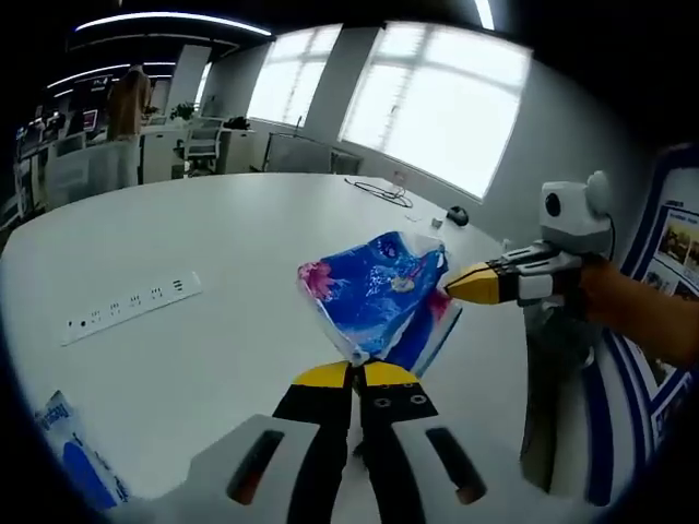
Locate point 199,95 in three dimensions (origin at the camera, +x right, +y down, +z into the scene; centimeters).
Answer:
(-381.8, -399.3, 352.2)

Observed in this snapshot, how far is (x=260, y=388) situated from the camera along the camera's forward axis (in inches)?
8.70

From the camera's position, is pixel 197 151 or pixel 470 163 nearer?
pixel 470 163

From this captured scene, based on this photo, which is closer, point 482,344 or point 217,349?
point 217,349

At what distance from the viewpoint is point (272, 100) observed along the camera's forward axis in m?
2.953

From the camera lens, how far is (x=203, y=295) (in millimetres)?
298

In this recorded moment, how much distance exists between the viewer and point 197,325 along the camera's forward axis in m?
0.252

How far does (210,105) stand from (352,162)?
4765mm

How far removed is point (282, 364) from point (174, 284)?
22.3 cm

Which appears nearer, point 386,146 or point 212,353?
point 212,353

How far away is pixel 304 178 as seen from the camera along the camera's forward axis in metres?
1.037

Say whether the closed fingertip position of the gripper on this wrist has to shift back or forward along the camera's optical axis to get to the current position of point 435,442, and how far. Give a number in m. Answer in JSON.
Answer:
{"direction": "back", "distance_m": 0.076}

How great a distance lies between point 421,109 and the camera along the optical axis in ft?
6.168

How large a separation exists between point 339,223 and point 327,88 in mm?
2619

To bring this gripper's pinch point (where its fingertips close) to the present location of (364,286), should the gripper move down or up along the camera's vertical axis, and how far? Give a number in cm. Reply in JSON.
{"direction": "up", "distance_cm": 3.3}

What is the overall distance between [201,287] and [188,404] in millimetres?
197

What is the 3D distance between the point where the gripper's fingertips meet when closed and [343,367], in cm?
2.1

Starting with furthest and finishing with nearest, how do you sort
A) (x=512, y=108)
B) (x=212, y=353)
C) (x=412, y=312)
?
1. (x=512, y=108)
2. (x=212, y=353)
3. (x=412, y=312)

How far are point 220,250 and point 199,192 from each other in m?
0.344

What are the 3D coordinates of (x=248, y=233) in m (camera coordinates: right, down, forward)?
(-0.248, -0.060, 0.489)

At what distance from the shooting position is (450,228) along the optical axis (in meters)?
1.153

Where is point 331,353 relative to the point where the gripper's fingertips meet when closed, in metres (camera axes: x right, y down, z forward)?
(-0.032, 0.081, 0.178)

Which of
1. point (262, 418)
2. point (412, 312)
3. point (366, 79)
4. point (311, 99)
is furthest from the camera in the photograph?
point (311, 99)

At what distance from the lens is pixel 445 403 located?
0.273 metres

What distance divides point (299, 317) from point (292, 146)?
131.0 centimetres

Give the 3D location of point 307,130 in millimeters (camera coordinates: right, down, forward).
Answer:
(-637, -1696, 2646)

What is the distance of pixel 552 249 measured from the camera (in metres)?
0.164
